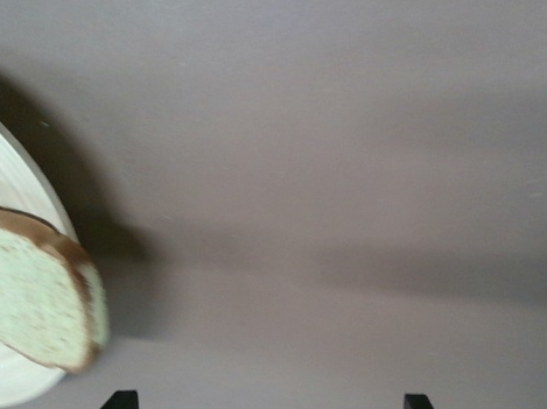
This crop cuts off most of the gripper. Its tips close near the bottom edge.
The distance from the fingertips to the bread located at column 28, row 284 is 9 in.
